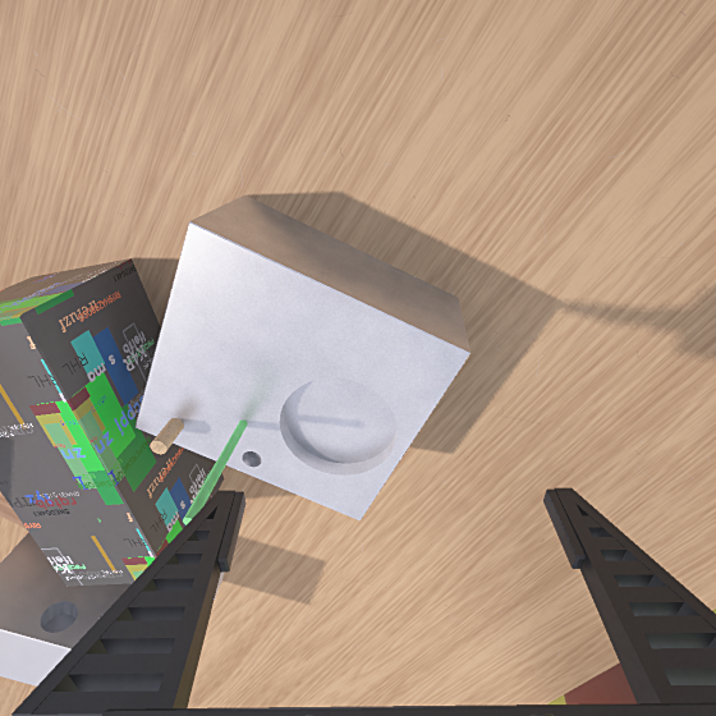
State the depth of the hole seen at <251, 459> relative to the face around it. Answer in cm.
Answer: 0.6 centimetres
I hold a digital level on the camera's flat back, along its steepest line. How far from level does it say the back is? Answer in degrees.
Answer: 28°
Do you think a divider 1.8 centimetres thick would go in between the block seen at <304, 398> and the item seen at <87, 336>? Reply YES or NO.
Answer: NO
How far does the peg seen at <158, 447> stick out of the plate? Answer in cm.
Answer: 1.7 centimetres
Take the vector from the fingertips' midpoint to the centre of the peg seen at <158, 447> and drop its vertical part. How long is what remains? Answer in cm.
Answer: 11.3 centimetres
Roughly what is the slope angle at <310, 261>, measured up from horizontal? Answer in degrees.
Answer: 90°
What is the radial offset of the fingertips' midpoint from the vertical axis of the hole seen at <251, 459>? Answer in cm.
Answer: 9.3 centimetres
